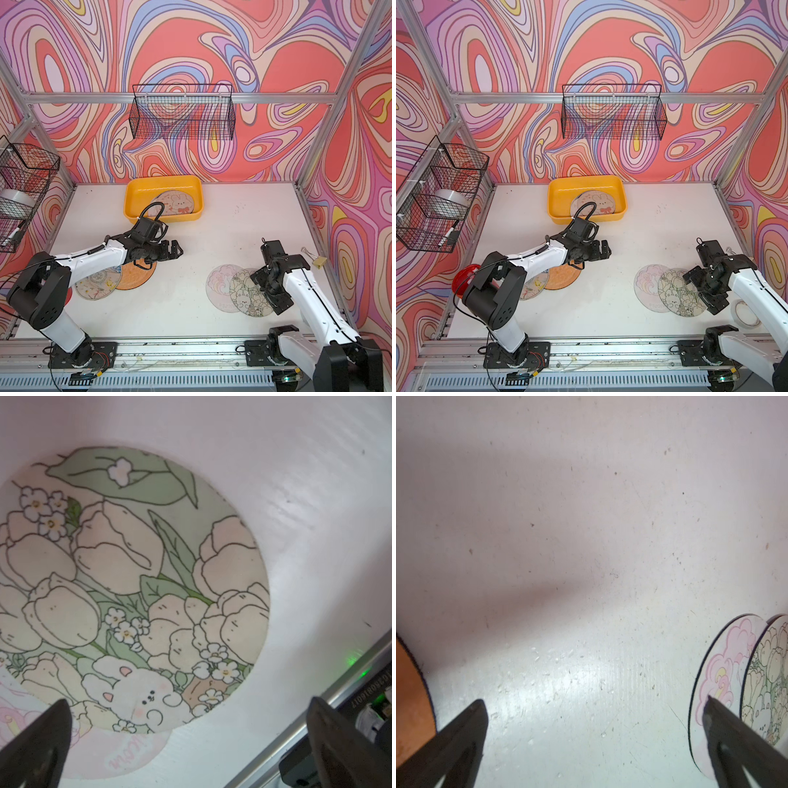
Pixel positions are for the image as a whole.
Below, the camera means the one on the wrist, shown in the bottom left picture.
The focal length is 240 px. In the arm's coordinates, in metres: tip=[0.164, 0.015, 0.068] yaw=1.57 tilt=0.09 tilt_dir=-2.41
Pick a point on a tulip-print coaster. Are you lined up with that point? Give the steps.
Tulip-print coaster: pixel (119, 582)
Where the gripper would land: (202, 622)
Gap right in the image ~ -0.048 m
Gap up in the image ~ 0.025 m
Image right, in the arm's axes = (cos(yaw), sin(yaw)) = (cos(1.57), sin(1.57)) = (0.001, 1.000)
Image up, in the arm's axes = (-sin(yaw), cos(yaw)) = (-1.000, 0.001)
Move = gap right * image right + gap up * image up = -0.048 * (0.001, 1.000) + 0.025 * (-1.000, 0.001) = (-0.025, -0.048) m
Target = tip + move = (0.164, 0.015) + (-0.025, -0.048) = (0.139, -0.033) m
Length of the move = sqrt((-0.025)**2 + (-0.048)**2) = 0.054 m
Lined up (within 0.02 m)? 0.054 >= 0.02, so no
